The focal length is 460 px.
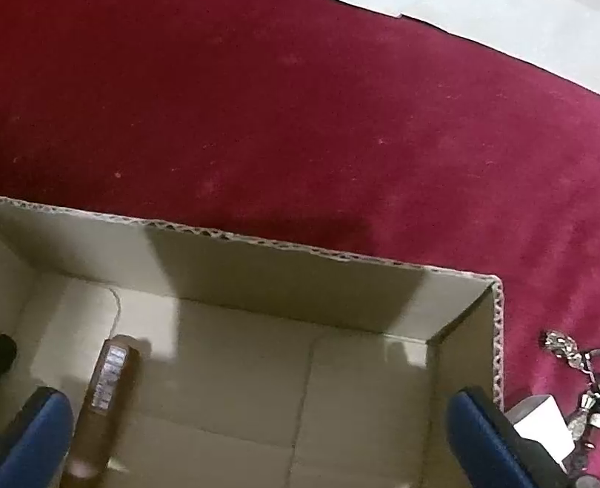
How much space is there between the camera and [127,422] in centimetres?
17.9

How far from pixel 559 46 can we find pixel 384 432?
12.31 inches

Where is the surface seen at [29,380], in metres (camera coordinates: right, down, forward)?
(-0.127, 0.064, 0.182)

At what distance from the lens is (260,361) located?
0.194 meters

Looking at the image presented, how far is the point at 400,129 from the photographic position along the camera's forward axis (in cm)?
25.7

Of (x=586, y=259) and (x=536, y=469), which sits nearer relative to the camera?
(x=536, y=469)

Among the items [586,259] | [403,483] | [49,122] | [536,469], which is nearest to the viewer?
[536,469]

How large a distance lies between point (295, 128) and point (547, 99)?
7.30 inches

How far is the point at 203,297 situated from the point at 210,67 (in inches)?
6.22

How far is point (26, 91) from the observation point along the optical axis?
0.862 ft

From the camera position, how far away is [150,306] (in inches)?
7.95

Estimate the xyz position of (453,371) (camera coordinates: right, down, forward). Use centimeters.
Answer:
(6.1, 4.9, 16.7)

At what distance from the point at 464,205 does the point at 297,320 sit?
11.2cm

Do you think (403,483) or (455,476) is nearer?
(455,476)

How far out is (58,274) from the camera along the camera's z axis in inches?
8.10

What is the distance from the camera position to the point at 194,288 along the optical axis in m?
0.188

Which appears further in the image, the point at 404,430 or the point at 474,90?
the point at 474,90

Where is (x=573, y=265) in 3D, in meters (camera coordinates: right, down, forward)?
(0.156, 0.011, 0.226)

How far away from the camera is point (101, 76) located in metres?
0.268

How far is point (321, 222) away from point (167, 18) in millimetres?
201

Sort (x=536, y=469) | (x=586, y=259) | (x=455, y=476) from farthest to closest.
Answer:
1. (x=586, y=259)
2. (x=455, y=476)
3. (x=536, y=469)

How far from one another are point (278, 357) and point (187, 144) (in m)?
0.127

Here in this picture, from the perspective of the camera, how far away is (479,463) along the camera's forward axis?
91 mm
